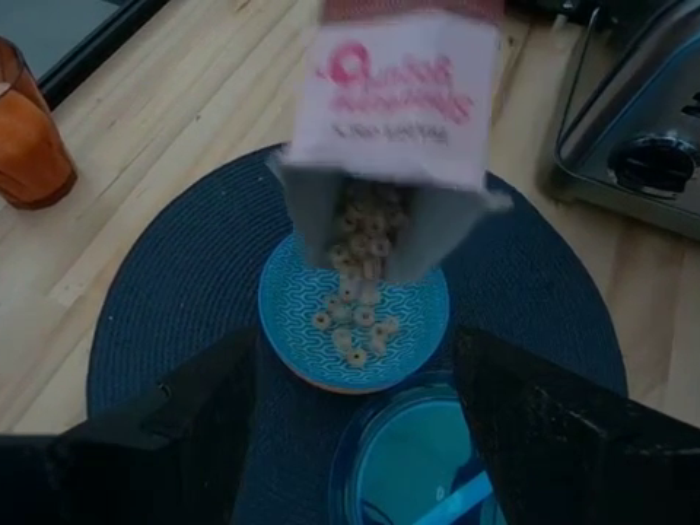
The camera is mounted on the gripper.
The camera sees the round dark blue-grey mat located at (185, 315) at a depth of 344 millimetres.
The small light-blue patterned bowl located at (352, 312) is at a depth of 293 millimetres.
From the lens, pixel (394, 133) is about 120 millimetres away.
Between pixel (130, 171) and pixel (391, 395), the nearer to the camera turns out to be pixel (391, 395).
Of pixel (257, 92) and pixel (239, 190), the one farther from the camera is pixel (257, 92).
Pixel (522, 153) has a depth from the camera of 443 millimetres.
